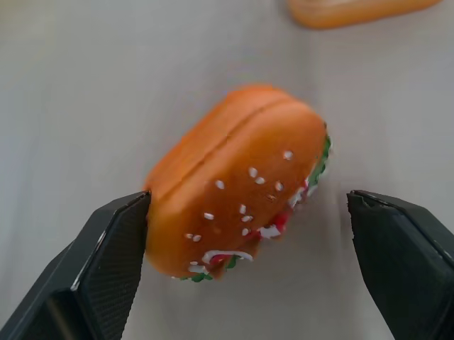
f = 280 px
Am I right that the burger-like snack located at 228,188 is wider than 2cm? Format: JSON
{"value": true}
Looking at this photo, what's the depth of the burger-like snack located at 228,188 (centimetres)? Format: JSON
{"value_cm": 8.1}
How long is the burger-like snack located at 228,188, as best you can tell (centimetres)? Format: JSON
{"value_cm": 7.0}
